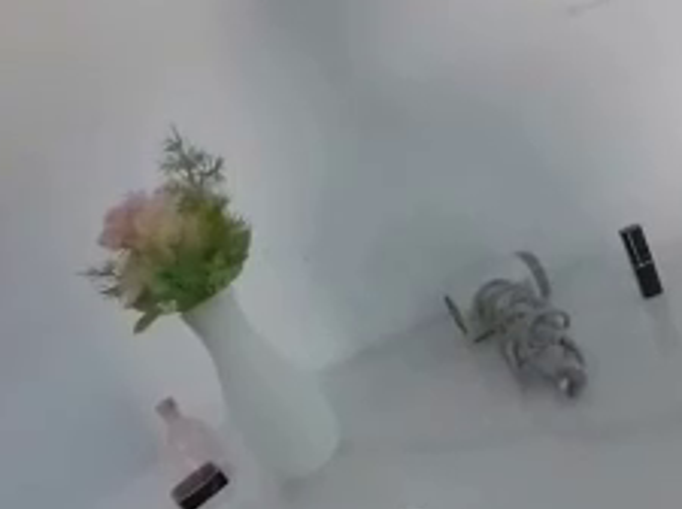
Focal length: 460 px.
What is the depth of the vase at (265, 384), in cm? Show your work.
Real size: about 18.8 cm
Edge pixels: (221, 296), (309, 472)
Size in the image = sqrt((309 - 221)^2 + (472 - 296)^2) = 197 px
Depth = focal length * real size / size in the image = 460 * 18.8 / 197 = 43.9 cm
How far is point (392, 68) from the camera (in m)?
0.594
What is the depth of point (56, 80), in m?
0.660
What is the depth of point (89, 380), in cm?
82.8
